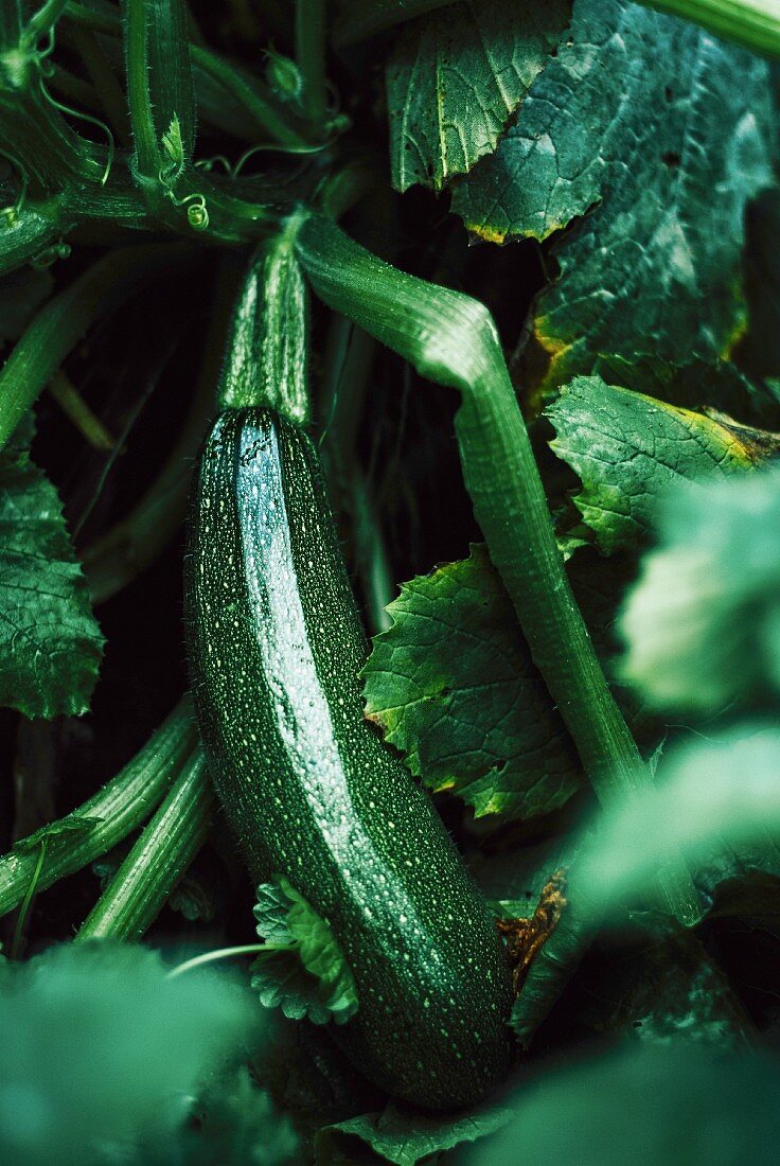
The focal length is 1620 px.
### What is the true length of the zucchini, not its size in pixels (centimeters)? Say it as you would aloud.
Twenty-two centimetres

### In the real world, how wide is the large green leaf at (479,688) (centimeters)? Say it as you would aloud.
Eight centimetres

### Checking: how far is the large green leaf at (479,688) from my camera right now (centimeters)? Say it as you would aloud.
Fifty-three centimetres

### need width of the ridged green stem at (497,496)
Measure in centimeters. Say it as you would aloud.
Two centimetres

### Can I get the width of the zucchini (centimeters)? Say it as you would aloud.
Five centimetres

